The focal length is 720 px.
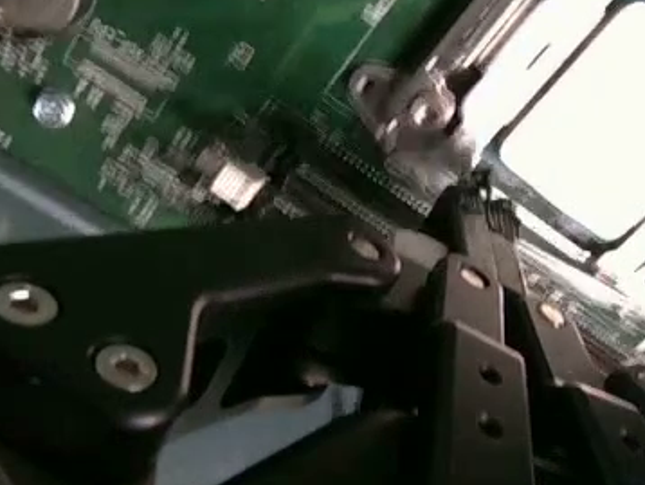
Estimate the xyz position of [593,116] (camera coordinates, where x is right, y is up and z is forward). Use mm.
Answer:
(57, 27, 146)

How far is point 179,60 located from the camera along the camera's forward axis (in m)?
0.158

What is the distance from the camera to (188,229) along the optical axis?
9.9cm

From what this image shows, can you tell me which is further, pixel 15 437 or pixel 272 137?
pixel 272 137

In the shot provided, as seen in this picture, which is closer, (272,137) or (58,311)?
(58,311)

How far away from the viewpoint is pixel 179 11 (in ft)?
0.502

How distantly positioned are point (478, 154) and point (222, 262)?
78 millimetres

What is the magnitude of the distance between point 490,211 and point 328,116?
0.042 meters

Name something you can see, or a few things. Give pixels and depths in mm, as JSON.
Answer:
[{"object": "metal cover", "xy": [463, 47], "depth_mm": 144}, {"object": "chip", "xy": [624, 112], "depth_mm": 145}]

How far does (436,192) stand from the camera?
165 millimetres

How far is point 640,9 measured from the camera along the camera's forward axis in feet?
0.443

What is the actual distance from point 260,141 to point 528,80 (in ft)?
0.185

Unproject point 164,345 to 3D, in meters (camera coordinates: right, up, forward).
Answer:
(-0.017, -0.011, 0.079)

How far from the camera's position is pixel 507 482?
72 millimetres

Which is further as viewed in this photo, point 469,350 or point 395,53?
point 395,53

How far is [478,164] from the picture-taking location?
15.8 centimetres

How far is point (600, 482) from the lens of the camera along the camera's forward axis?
0.259 feet

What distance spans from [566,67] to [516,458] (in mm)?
93
